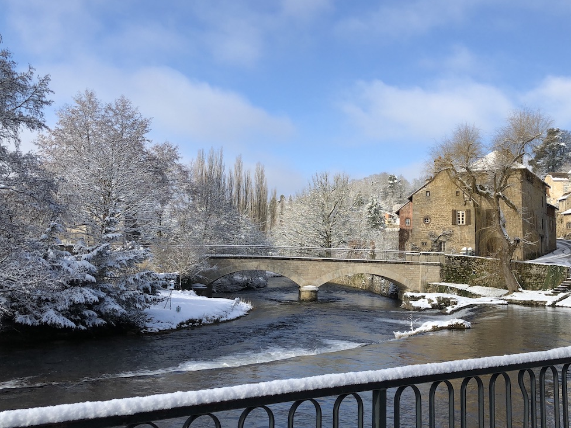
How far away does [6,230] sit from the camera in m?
13.1

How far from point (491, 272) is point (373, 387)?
33154 millimetres

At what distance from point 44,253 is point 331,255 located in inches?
1037

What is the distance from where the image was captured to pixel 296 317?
2601 centimetres

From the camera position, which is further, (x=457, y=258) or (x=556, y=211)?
(x=556, y=211)

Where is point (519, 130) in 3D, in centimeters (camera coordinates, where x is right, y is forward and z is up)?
(1502, 3081, 536)

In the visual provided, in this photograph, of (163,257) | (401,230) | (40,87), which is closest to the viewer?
(40,87)

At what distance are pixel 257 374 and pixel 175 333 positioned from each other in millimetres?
8640

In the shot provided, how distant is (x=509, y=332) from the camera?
18882 millimetres

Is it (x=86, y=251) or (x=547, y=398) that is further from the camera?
(x=86, y=251)

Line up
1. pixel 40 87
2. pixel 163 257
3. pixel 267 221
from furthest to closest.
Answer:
pixel 267 221, pixel 163 257, pixel 40 87

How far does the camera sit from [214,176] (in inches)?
2110

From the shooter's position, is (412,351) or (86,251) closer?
(412,351)

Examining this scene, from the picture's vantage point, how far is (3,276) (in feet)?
44.5

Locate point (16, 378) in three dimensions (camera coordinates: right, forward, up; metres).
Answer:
(-7.17, 13.87, -4.37)

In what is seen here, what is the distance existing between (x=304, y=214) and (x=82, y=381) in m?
35.6

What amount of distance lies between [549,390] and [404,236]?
39076 millimetres

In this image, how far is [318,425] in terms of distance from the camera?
2.83 metres

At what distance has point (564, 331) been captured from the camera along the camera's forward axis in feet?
61.9

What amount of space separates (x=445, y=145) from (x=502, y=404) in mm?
26197

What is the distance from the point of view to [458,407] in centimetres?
1021

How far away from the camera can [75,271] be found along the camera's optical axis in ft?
62.6

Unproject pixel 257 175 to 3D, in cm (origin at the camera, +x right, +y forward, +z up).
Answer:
(-345, 6187, 483)
